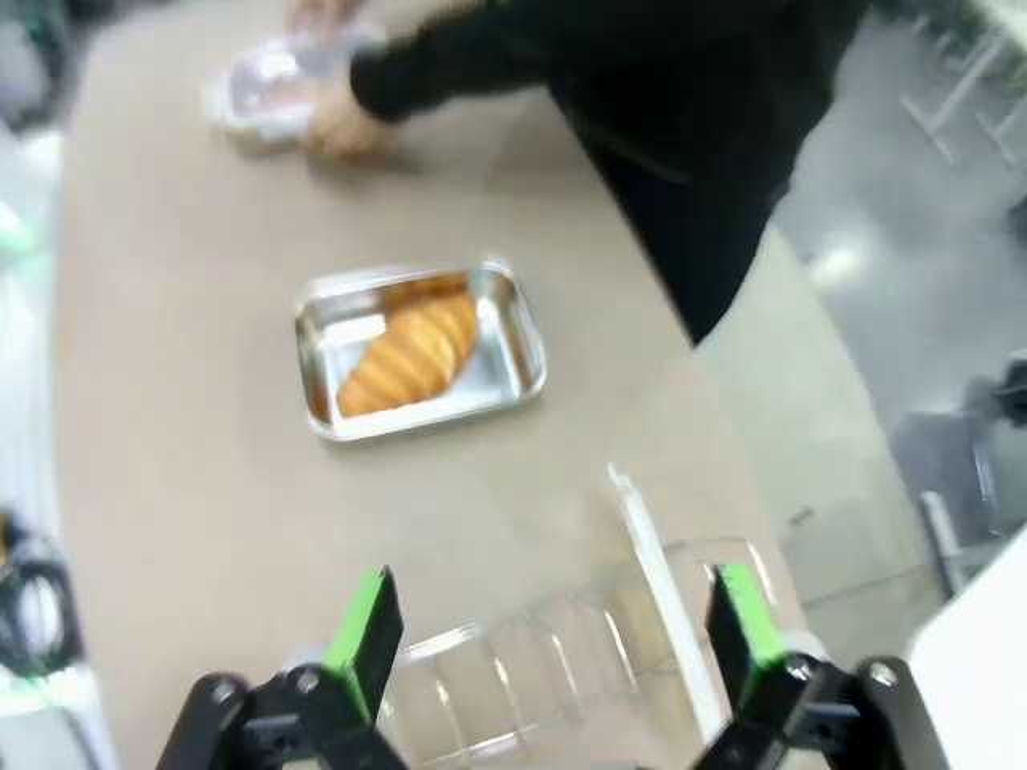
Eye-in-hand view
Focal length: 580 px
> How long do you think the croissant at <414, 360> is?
4.1 inches
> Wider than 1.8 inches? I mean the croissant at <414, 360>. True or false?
true
